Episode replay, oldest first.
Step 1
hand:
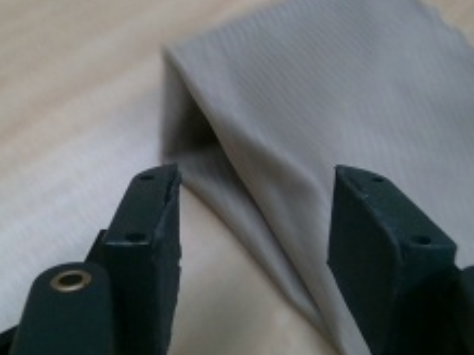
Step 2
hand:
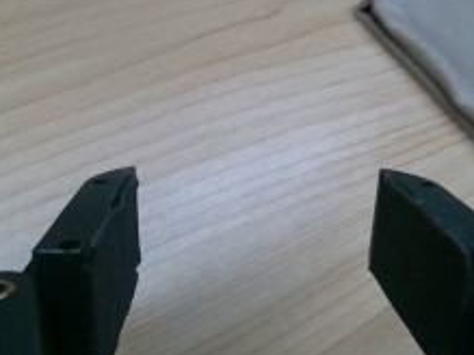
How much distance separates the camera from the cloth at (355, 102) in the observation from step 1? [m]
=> Roughly 0.168 meters.
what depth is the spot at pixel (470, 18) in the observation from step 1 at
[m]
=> Roughly 0.204 meters.
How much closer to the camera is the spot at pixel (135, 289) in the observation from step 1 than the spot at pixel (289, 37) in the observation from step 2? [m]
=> 0.113 meters.
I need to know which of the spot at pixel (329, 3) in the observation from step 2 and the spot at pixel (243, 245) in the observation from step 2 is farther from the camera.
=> The spot at pixel (329, 3) in the observation from step 2.
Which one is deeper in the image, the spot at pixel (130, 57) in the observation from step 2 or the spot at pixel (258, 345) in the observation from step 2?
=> The spot at pixel (130, 57) in the observation from step 2.
